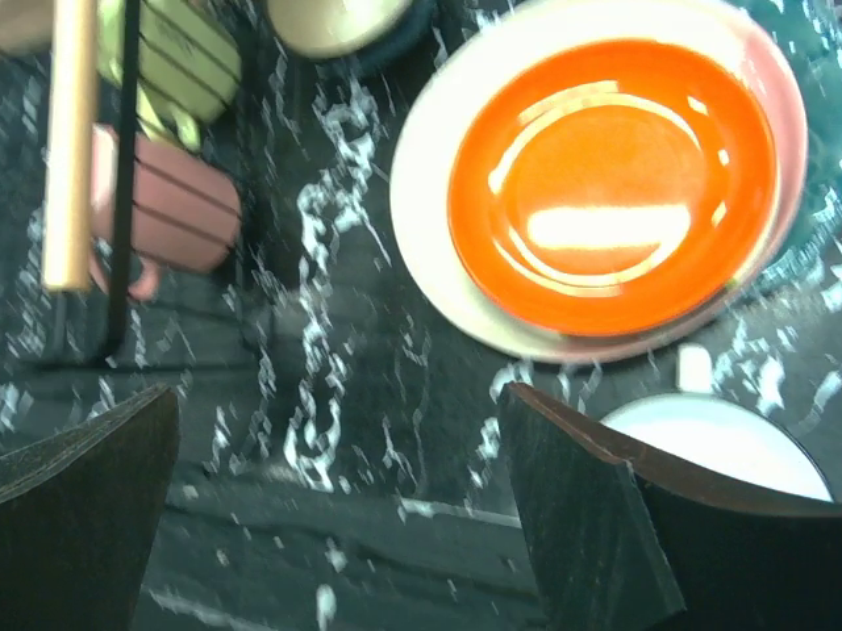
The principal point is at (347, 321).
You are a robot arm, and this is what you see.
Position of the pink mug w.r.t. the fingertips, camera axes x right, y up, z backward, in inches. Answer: -4.0, 4.0, -8.6
